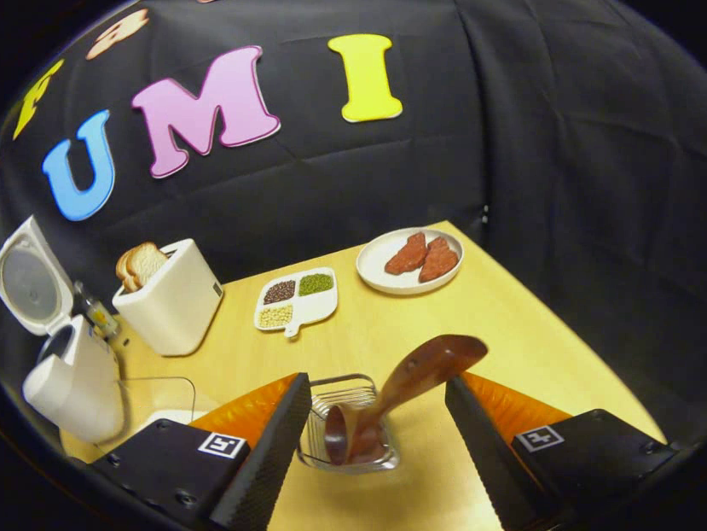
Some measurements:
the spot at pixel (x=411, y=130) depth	25 inches
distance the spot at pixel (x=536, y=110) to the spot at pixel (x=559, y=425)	32 inches
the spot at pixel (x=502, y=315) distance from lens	13 inches
